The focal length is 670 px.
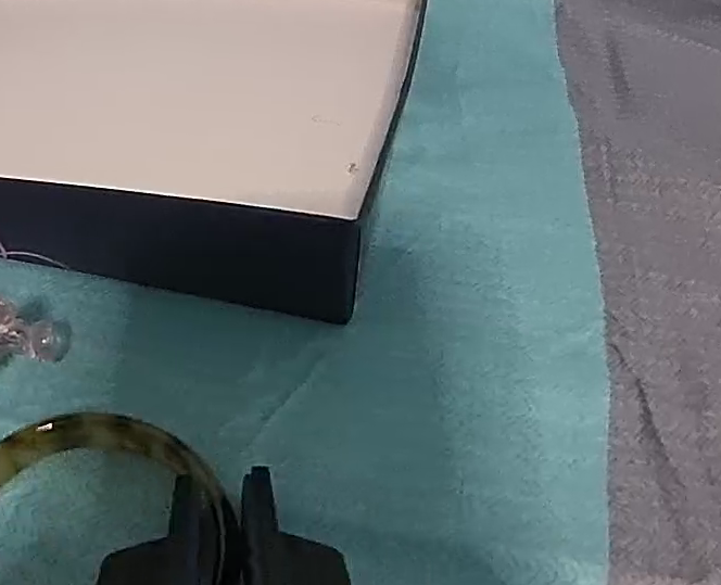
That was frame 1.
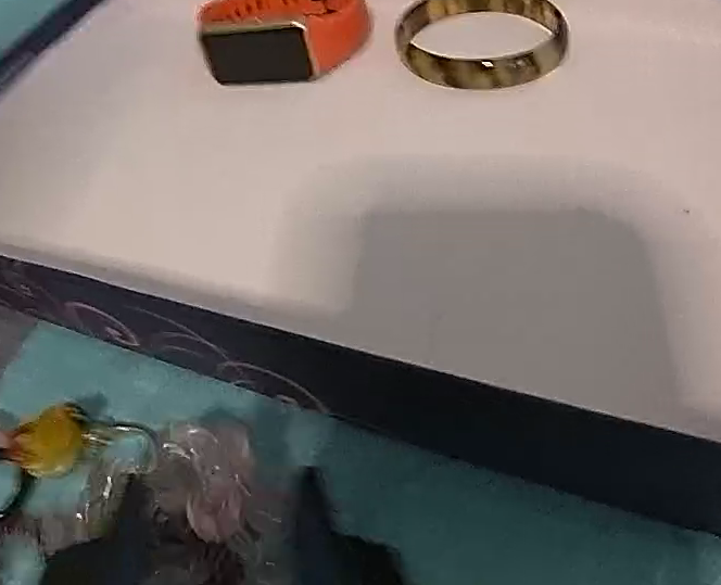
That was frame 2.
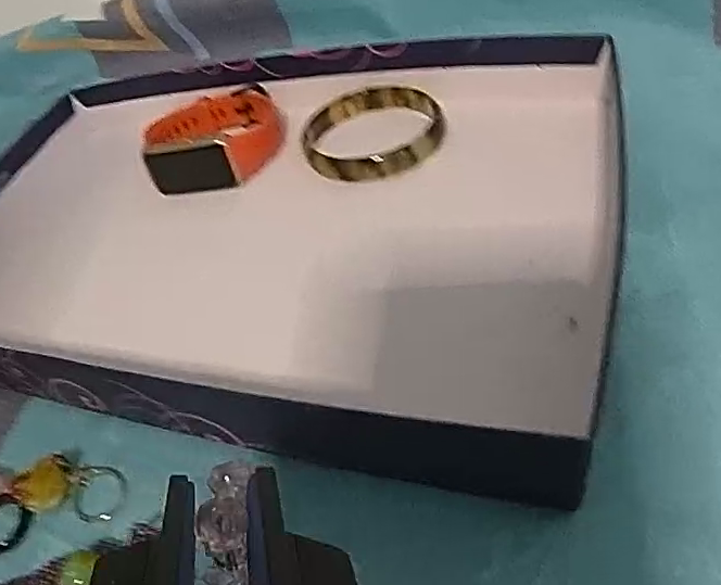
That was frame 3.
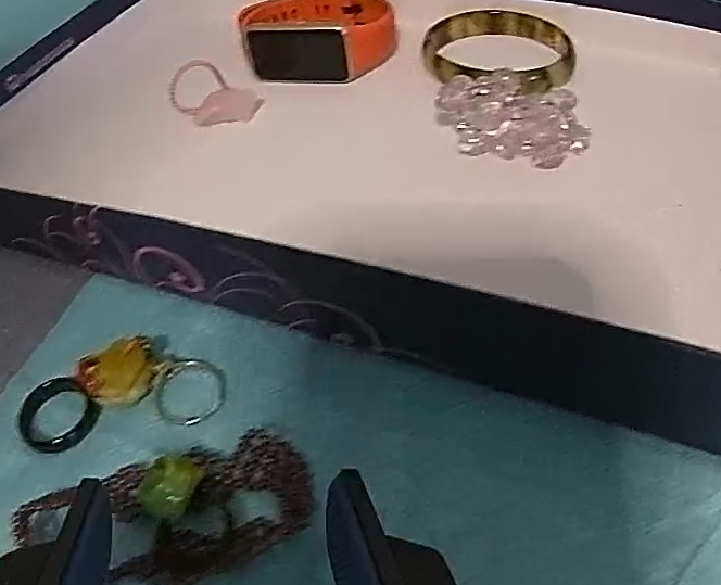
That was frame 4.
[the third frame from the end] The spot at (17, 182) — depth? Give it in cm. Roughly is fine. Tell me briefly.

I'd say 23 cm.

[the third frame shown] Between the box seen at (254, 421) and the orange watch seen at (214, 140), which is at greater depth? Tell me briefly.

The more distant is the orange watch.

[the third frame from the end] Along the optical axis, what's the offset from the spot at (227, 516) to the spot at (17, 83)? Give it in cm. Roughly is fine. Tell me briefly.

It's 14 cm deeper.

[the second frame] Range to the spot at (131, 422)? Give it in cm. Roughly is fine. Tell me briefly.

Maybe 15 cm.

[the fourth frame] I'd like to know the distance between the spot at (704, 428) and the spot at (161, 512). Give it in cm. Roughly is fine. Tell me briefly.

Somewhere around 12 cm.

